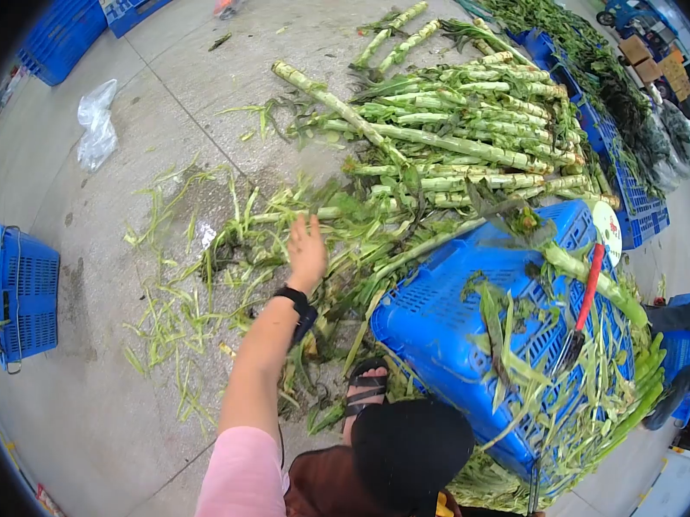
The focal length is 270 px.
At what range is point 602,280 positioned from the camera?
0.269 meters

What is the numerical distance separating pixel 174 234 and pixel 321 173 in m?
0.438

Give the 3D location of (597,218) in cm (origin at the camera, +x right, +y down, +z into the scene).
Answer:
(78.0, -13.2, 53.5)

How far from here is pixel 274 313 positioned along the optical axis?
14.69 inches

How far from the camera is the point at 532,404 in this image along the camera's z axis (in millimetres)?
277

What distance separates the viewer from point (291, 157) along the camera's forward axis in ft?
2.169

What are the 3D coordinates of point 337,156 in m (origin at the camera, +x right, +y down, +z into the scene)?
(-0.023, -0.270, 0.668)

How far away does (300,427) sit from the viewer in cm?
60.0

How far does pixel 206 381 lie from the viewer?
0.592m

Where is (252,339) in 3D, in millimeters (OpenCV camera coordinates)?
(-121, 104, 319)

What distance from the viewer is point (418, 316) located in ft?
1.818

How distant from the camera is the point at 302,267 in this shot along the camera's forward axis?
47.7 centimetres

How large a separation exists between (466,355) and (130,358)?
892 millimetres

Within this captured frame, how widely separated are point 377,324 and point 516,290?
1.221 feet

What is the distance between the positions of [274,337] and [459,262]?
449 millimetres

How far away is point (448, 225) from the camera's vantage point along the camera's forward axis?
63.6cm

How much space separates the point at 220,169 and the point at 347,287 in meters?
0.472

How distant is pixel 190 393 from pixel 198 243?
42.2 centimetres
